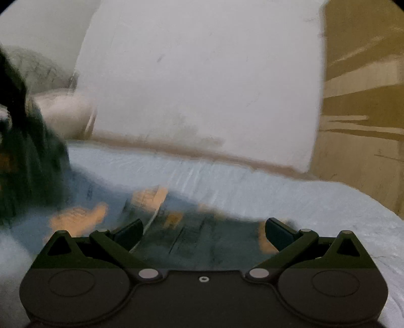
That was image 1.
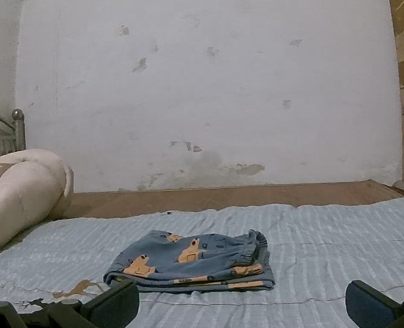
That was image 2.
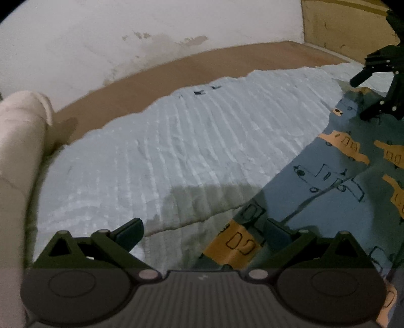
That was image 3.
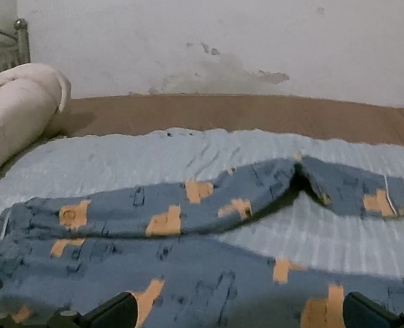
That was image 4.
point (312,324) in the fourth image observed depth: 0.24 m
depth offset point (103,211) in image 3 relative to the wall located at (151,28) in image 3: -0.62 m
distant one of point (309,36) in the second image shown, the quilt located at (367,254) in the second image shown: Point (309,36) in the second image shown
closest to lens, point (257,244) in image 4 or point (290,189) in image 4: Point (257,244) in image 4
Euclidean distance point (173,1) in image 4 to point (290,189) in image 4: 1.34 m
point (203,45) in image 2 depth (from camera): 1.70 m
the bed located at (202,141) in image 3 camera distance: 0.28 m
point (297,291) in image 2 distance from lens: 0.38 m
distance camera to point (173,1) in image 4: 1.46 m
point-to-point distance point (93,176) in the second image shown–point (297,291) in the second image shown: 1.73 m
